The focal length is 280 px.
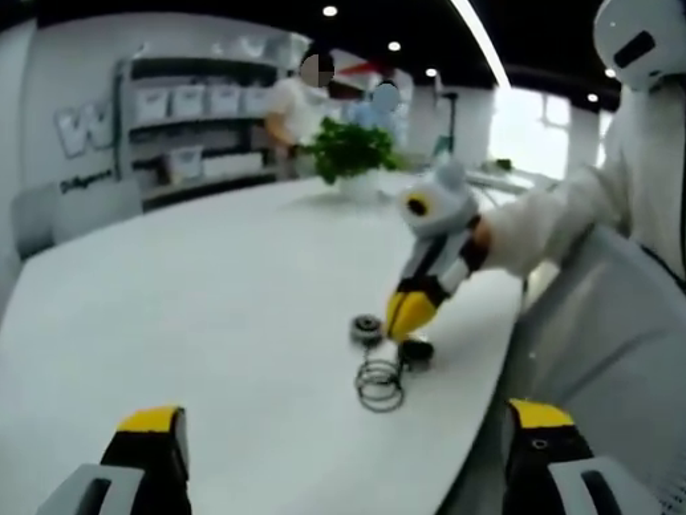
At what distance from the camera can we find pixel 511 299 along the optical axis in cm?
41.9

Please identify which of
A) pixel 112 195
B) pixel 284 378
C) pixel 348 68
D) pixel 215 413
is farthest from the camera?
pixel 348 68

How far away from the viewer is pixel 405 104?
429.7cm

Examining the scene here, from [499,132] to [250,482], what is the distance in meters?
5.458

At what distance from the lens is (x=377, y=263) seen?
0.527 meters

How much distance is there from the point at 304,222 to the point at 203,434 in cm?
62.4

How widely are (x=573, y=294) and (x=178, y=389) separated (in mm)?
467

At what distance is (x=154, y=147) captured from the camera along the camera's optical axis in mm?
2057

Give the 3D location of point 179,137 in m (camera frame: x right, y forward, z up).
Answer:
(-1.557, 2.219, 1.187)

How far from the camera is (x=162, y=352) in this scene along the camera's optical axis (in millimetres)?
274

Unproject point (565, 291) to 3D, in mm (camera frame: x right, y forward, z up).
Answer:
(297, 288, -39)

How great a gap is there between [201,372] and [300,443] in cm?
13.6

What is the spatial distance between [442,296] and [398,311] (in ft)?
0.147

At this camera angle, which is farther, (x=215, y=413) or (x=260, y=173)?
(x=260, y=173)

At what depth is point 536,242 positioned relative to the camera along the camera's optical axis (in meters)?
0.292

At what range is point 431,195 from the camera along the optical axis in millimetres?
274

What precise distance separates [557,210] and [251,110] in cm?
243.4

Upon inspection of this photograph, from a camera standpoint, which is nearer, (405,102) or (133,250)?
(133,250)

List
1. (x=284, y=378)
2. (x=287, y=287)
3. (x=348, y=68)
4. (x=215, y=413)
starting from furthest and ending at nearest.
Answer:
(x=348, y=68) → (x=287, y=287) → (x=284, y=378) → (x=215, y=413)

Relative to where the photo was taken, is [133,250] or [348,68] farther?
[348,68]

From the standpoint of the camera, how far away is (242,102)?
2.032m

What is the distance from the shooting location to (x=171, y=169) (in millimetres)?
1981

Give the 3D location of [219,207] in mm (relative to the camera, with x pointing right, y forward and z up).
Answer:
(-438, 931, 183)
